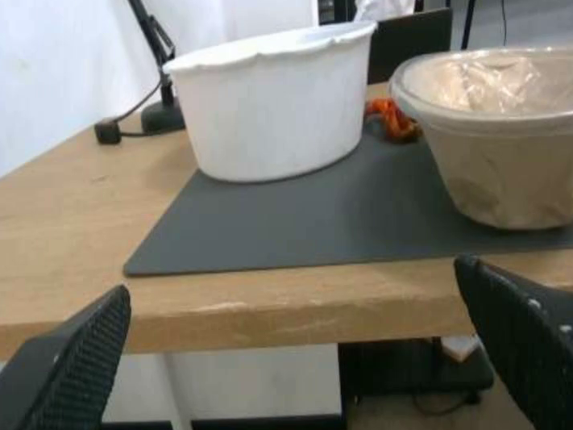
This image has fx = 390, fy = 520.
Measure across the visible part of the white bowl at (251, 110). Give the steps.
Actual size ≈ 17.8 cm
Edges: (185, 122), (365, 90)
Apparent size = √((365 - 185)² + (122 - 90)²) = 183 px
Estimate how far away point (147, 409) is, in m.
1.184
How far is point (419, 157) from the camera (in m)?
0.361
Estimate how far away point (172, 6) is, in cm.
77.3
